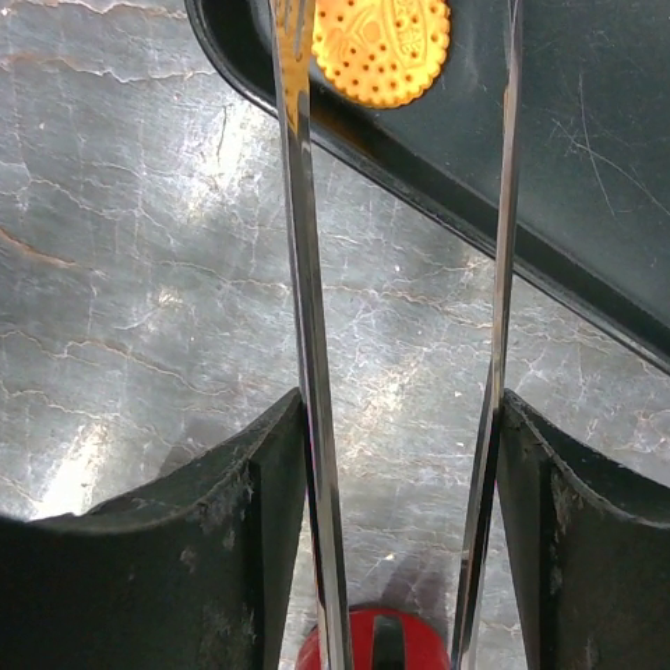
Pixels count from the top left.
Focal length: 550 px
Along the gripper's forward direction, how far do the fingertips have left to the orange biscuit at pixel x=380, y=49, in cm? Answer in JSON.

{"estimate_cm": 11.4}

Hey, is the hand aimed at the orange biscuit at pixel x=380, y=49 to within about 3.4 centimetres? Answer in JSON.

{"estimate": false}

